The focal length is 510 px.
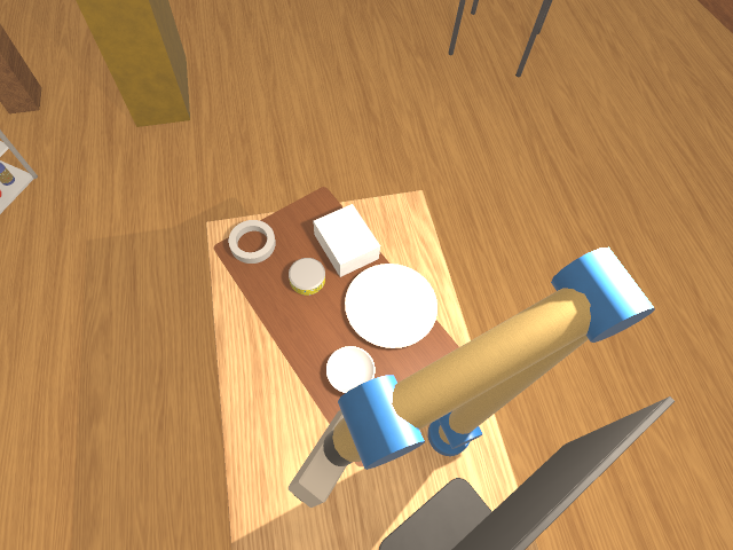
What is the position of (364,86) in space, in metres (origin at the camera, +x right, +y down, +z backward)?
(-0.010, -0.978, -2.668)

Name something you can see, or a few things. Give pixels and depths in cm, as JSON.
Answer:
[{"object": "box", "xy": [346, 240], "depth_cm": 119.9}, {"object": "plate", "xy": [391, 305], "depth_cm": 119.0}, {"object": "can", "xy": [307, 276], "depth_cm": 118.0}]

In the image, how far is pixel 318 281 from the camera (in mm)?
1176

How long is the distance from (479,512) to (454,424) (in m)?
0.21

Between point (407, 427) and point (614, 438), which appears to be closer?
point (407, 427)

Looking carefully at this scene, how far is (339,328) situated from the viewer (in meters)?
1.16

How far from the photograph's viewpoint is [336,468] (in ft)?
1.90

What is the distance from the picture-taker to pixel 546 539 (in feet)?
5.65

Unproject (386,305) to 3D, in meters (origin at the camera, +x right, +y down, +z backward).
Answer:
(0.046, 0.070, -1.190)

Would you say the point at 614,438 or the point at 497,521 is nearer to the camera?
the point at 614,438

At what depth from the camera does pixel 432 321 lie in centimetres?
115.9

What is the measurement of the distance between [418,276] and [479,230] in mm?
1151

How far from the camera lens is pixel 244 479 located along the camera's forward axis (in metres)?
1.00

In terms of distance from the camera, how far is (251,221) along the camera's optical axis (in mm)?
1255

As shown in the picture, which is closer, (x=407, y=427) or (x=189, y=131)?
(x=407, y=427)

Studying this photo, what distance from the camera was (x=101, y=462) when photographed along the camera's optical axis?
175.6 cm

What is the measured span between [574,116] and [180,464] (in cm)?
239.9

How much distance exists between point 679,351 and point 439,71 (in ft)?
5.75
